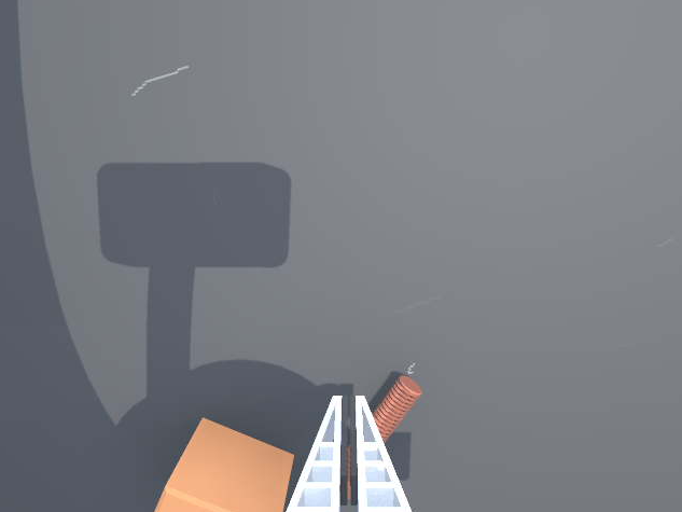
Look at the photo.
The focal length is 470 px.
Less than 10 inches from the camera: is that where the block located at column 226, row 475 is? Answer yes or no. yes
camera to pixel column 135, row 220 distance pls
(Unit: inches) 6.4
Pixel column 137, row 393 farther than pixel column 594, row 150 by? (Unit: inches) 1.2
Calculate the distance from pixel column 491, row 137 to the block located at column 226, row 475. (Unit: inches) 5.7
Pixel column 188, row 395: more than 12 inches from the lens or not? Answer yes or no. no
